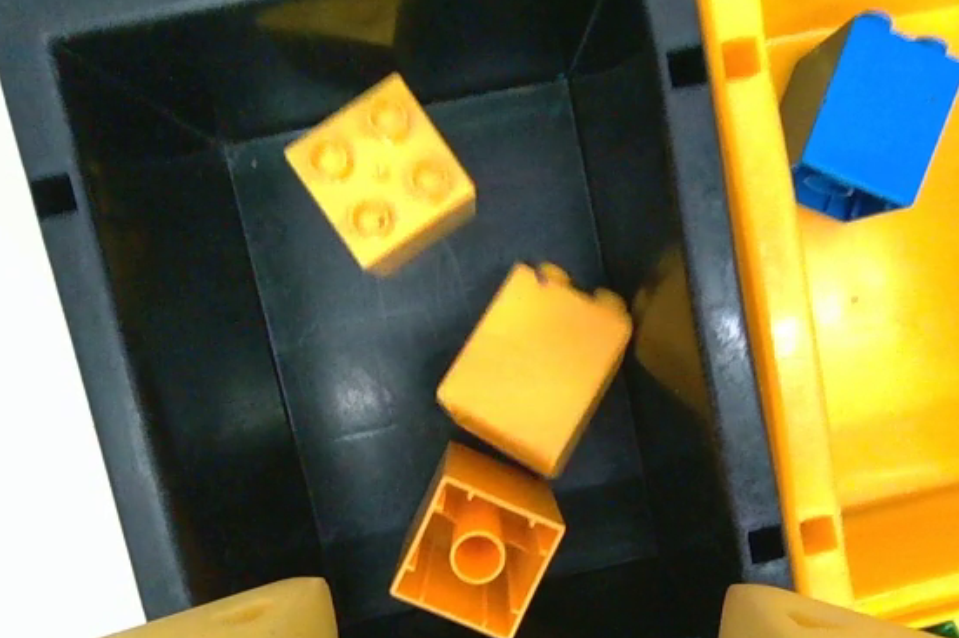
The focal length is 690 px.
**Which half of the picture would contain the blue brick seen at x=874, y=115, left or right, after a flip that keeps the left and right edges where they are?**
Right.

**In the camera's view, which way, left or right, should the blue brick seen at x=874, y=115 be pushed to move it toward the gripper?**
Left.

